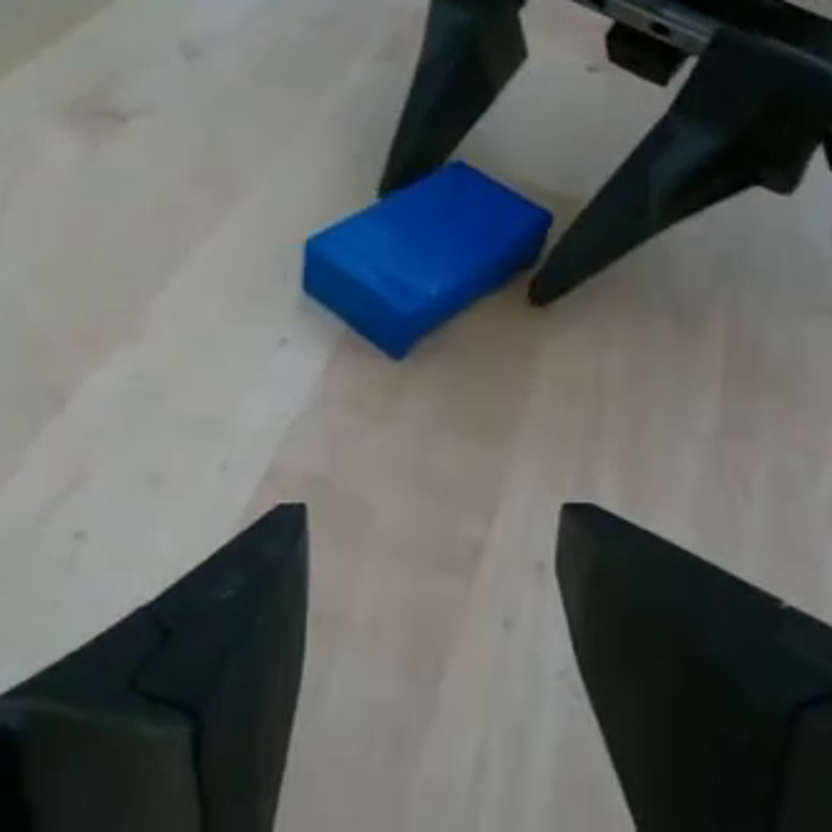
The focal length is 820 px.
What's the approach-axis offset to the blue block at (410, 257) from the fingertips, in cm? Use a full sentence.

Moving straight along its axis, the tool tip reaches the level of the blue block at (410, 257) after 10.1 cm.

